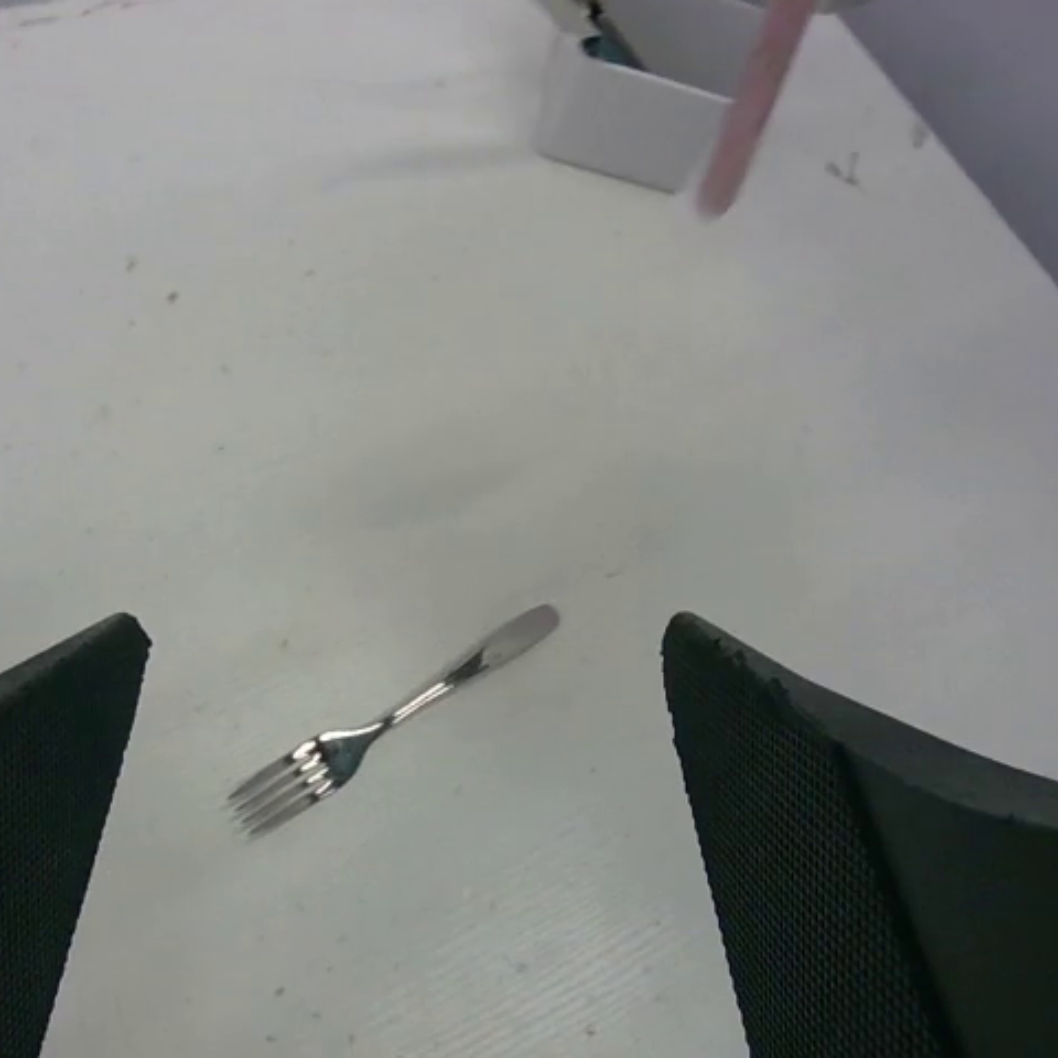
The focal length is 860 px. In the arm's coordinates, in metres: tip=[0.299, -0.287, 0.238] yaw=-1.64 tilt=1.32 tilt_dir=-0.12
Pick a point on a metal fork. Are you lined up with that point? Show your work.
Metal fork: at (292, 783)
Going straight down, the gripper lands at: (306, 843)
Offset right in the picture ≈ -0.008 m
Offset up in the picture ≈ 0.024 m
Picture right, in the arm's axes = (cos(yaw), sin(yaw)) = (cos(-1.64), sin(-1.64)) = (-0.069, -0.998)
Picture up, in the arm's axes = (-sin(yaw), cos(yaw)) = (0.998, -0.069)
Move = offset right × picture right + offset up × picture up = -0.008 × (-0.069, -0.998) + 0.024 × (0.998, -0.069) = (0.025, 0.006) m
New position = tip + move = (0.299, -0.287) + (0.025, 0.006) = (0.324, -0.281) m
Distance to move = √(0.025² + 0.006²) = 0.026 m
Lined up (within 0.02 m)? 0.026 ≥ 0.02, so no
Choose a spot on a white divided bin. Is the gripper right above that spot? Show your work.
White divided bin: at (616, 120)
Going straight down, the gripper lands at: (306, 843)
Offset right in the picture ≈ 0.140 m
Offset up in the picture ≈ 0.376 m
Picture right, in the arm's axes = (cos(yaw), sin(yaw)) = (cos(-1.64), sin(-1.64)) = (-0.069, -0.998)
Picture up, in the arm's axes = (-sin(yaw), cos(yaw)) = (0.998, -0.069)
Move = offset right × picture right + offset up × picture up = 0.140 × (-0.069, -0.998) + 0.376 × (0.998, -0.069) = (0.366, -0.166) m
New position = tip + move = (0.299, -0.287) + (0.366, -0.166) = (0.665, -0.453) m
Distance to move = √(0.366² + (-0.166)²) = 0.402 m
Lined up (within 0.02 m)? 0.402 ≥ 0.02, so no
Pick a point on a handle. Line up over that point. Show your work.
Handle: at (538, 622)
Going straight down, the gripper lands at: (306, 843)
Offset right in the picture ≈ 0.099 m
Offset up in the picture ≈ 0.098 m
Picture right, in the arm's axes = (cos(yaw), sin(yaw)) = (cos(-1.64), sin(-1.64)) = (-0.069, -0.998)
Picture up, in the arm's axes = (-sin(yaw), cos(yaw)) = (0.998, -0.069)
Move = offset right × picture right + offset up × picture up = 0.099 × (-0.069, -0.998) + 0.098 × (0.998, -0.069) = (0.091, -0.106) m
New position = tip + move = (0.299, -0.287) + (0.091, -0.106) = (0.390, -0.393) m
Distance to move = √(0.091² + (-0.106)²) = 0.140 m
Lined up to begin with (within 0.02 m)? 0.140 ≥ 0.02, so no
